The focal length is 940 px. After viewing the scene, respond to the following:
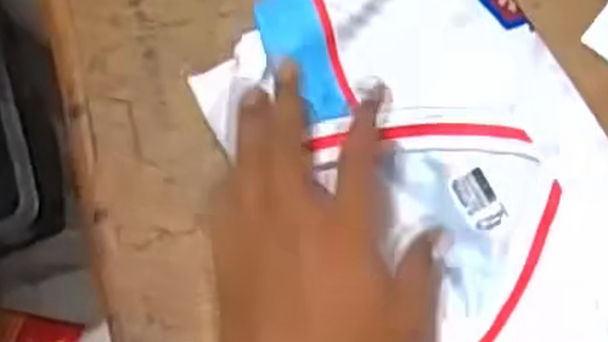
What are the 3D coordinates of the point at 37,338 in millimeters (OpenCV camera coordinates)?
(-364, 234, 1373)

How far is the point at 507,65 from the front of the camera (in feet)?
1.785

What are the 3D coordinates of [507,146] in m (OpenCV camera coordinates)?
(0.118, -0.014, 0.540)

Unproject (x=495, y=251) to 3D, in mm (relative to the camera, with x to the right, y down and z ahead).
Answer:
(109, 46, 527)

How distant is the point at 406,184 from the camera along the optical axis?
54.8 cm

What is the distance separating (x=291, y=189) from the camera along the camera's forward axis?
1.495ft

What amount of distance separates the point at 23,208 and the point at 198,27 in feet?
1.449

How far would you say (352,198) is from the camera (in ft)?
1.496

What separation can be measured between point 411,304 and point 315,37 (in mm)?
171

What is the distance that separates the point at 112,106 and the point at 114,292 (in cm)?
11.2

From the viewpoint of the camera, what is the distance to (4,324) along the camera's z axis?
4.392 ft

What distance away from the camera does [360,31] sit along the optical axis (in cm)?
54.8

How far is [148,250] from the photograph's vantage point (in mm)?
571

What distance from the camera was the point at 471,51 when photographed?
1.793 feet

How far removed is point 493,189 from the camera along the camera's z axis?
0.533 meters
